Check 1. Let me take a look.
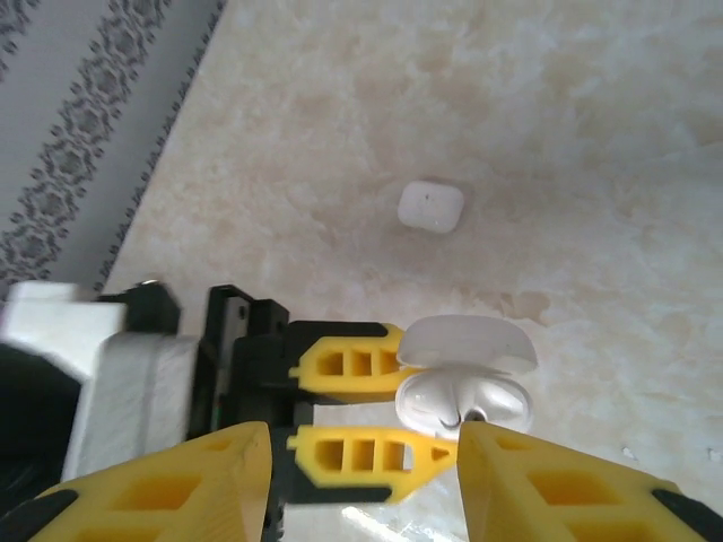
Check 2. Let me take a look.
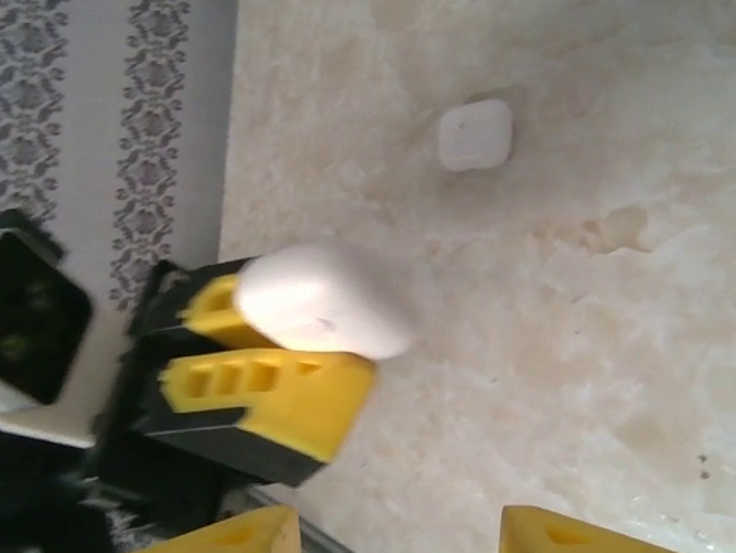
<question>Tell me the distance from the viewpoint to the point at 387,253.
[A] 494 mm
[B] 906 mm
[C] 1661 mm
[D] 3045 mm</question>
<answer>[A]</answer>
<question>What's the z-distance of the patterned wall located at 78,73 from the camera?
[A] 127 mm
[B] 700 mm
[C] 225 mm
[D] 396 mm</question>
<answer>[B]</answer>
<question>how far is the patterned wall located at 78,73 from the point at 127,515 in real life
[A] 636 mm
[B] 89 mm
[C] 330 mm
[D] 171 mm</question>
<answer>[A]</answer>
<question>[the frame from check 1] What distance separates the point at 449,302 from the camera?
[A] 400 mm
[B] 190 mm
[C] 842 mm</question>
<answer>[A]</answer>
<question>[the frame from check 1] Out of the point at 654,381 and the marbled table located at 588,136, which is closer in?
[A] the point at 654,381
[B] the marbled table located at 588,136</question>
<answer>[A]</answer>
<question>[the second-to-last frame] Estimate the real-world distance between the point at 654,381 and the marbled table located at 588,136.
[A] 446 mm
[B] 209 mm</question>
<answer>[B]</answer>
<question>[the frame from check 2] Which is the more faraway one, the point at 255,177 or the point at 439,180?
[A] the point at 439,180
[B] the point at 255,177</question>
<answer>[B]</answer>
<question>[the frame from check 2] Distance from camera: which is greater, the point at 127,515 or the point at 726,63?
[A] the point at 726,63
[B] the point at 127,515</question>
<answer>[A]</answer>
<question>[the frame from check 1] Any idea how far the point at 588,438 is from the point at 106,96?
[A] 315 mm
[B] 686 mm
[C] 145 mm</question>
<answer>[B]</answer>
